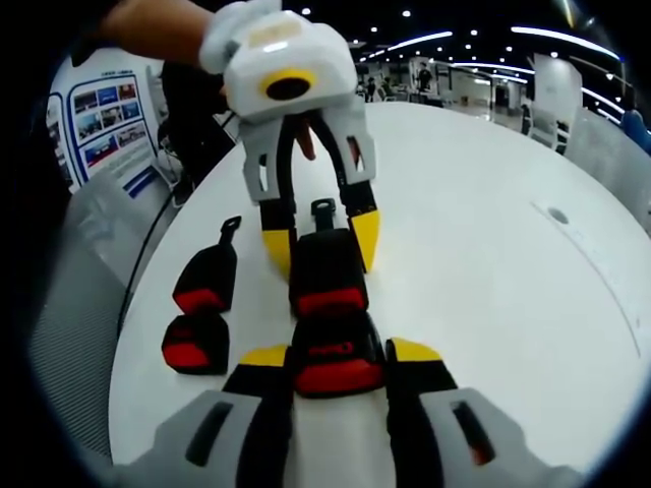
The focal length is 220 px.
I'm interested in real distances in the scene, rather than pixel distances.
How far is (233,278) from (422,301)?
162 millimetres

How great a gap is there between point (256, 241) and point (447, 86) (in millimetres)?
6448

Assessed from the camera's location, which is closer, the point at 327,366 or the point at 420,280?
the point at 327,366

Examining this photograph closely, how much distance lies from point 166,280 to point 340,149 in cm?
24.6

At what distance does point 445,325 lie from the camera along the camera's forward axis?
4.90 inches

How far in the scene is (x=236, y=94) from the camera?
7.3 cm

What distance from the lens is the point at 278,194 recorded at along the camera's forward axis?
5.73 inches

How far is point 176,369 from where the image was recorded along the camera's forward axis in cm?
10.7

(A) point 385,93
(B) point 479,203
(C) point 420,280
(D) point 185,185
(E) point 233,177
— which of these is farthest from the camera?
(A) point 385,93

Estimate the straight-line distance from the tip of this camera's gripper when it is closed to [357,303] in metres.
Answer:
0.030

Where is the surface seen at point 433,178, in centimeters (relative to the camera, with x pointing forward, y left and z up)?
(27.7, -14.6, 10.2)

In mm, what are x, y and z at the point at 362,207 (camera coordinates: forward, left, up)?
(149, -20, 29)

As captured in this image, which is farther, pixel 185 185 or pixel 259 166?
pixel 185 185

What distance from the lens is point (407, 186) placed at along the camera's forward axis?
26.6 cm

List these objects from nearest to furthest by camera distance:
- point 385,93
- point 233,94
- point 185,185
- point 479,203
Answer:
point 233,94
point 479,203
point 185,185
point 385,93

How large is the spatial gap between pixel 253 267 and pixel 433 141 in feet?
1.539

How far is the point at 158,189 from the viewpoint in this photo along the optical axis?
4.403 feet

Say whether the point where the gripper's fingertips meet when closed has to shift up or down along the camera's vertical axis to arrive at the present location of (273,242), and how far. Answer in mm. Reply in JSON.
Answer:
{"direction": "up", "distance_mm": 66}

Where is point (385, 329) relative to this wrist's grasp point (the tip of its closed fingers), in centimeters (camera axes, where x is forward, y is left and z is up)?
(0.6, -3.0, 0.8)

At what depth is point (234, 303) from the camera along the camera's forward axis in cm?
16.7

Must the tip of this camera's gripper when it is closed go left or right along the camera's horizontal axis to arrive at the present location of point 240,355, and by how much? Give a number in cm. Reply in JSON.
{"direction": "left", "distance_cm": 7.1}

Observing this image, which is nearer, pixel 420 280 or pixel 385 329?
pixel 385 329

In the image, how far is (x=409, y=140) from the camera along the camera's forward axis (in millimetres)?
435

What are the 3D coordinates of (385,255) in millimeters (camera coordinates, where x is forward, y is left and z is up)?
(181, -44, -6)

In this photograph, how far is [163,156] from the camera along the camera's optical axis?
1.292 m

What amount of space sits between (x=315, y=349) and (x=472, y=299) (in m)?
0.118

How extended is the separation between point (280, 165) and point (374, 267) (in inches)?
4.30
